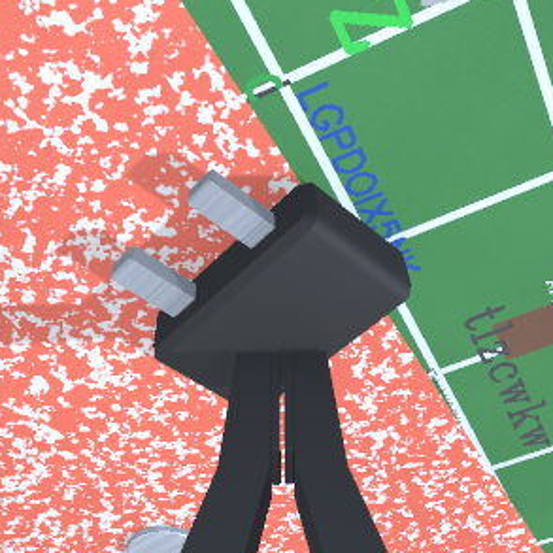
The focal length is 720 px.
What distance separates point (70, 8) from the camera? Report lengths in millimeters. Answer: 109 mm
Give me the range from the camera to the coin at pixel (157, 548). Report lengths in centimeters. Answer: 20.2 cm
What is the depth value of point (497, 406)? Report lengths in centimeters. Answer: 17.5 cm
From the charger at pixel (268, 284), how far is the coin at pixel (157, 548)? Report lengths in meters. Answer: 0.107 m
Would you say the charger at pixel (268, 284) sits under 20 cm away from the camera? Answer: Yep
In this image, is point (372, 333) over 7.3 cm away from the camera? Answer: Yep
